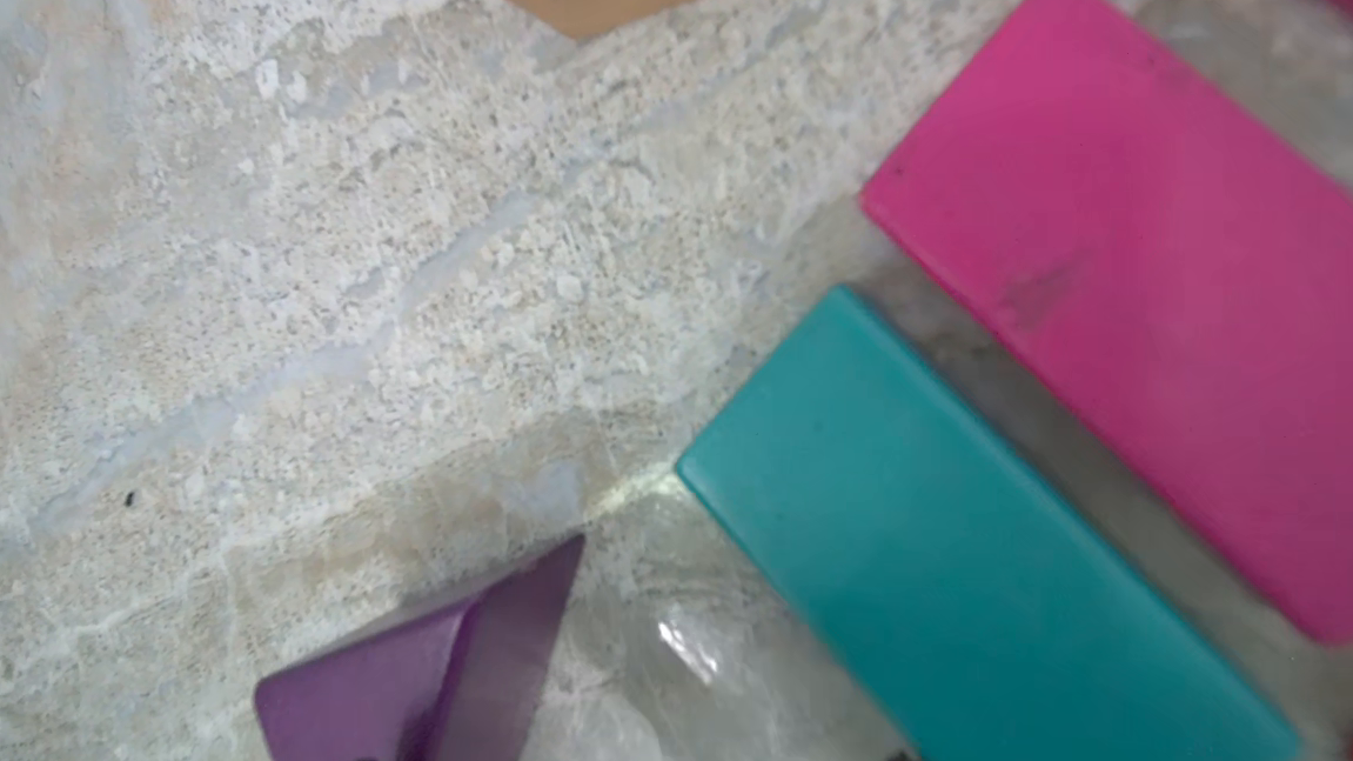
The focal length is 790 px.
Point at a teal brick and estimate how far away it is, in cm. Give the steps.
Location: (971, 586)
Edge pixels: (880, 706), (1076, 512)
Size in the image = √((1076 - 880)² + (706 - 512)²) = 276 px
Real size ≈ 2.9 cm
Distance from the camera = focal length × real size / size in the image = 790 × 2.9 / 276 = 8.3 cm
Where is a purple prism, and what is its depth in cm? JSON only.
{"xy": [424, 708], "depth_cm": 9.6}
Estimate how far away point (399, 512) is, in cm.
13.3
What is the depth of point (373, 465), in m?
0.135
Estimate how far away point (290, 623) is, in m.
0.145
